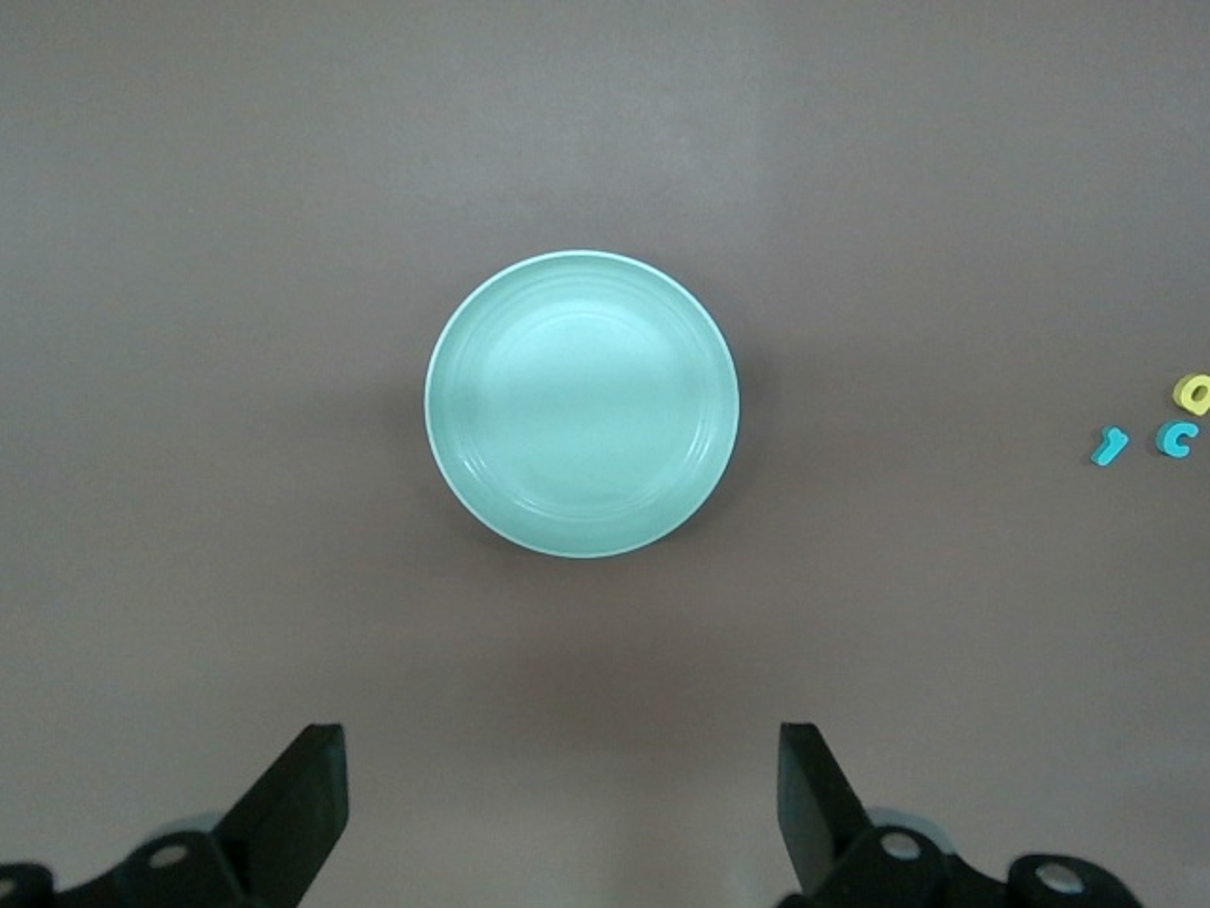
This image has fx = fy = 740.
Planning a pinch grasp on the green plate: how wide is it? Answer: 7.7 in
